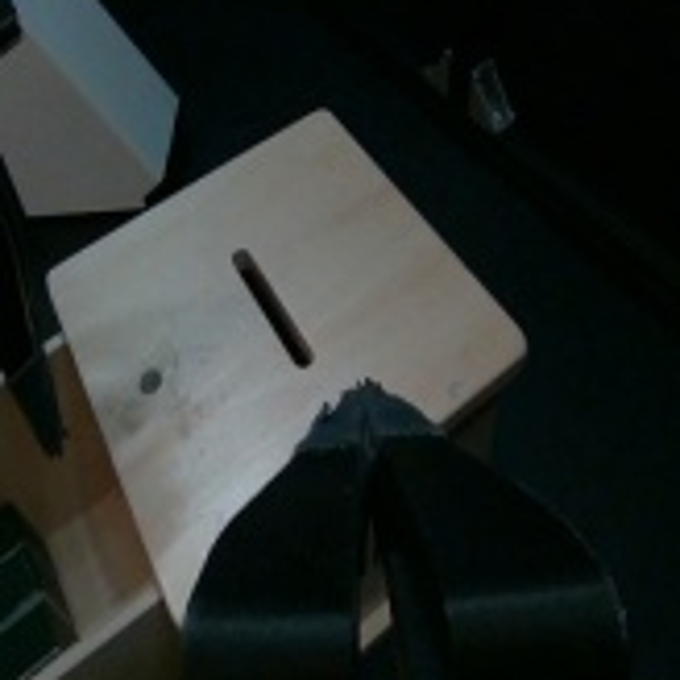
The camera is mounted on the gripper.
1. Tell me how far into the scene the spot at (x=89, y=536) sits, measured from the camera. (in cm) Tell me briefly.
Approximately 33.6 cm.
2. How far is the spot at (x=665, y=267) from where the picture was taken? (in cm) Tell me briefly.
It's about 39.9 cm away.
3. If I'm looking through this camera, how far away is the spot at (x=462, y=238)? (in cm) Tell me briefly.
It's 44.4 cm away.
